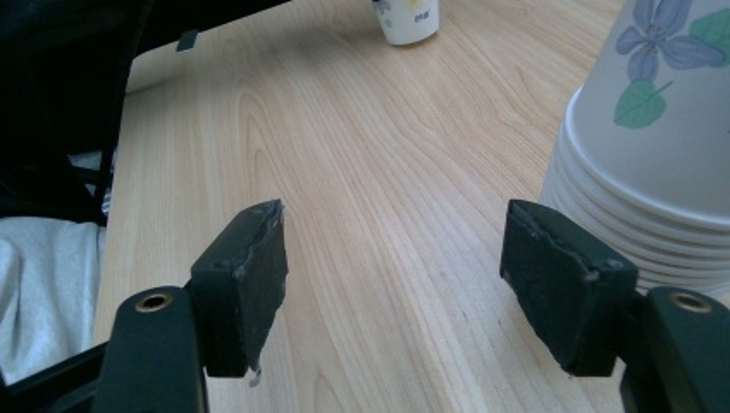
Pixel [364, 23] vs pixel [648, 210]: how much deeper into the scene is the first (centimeters)? Digits only. -> 30.2
Pixel [247, 193] vs pixel [639, 315]: how much deeper into the scene is the first (centimeters)? Digits only. -> 21.0
Pixel [166, 315] is less than 2 centimeters from camera, true? (yes/no) -> no
How far is pixel [711, 394] from me, looking through this camera (centimeters)? Digits only. -> 4.7
Tell me how far into the scene pixel [660, 307] sits, measured from the camera. Measure in centimeters. Digits only. -> 6.2
Judging from the image, how far is pixel [247, 193] from pixel [648, 210] (centimeters)? Digits only. -> 23.9
